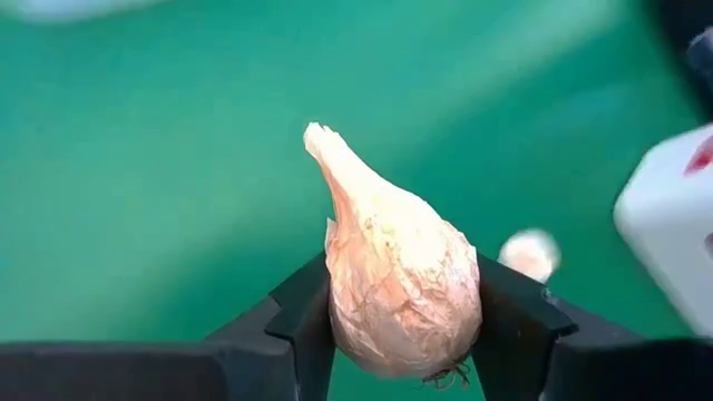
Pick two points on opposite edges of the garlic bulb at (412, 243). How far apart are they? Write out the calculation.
Physical span ≈ 3.3 cm
Endpoints: (327, 256), (462, 236)
Apparent span = √((462 - 327)² + (256 - 236)²) = 136 px
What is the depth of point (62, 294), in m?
0.17
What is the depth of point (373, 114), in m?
0.24
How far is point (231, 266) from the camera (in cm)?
19.7
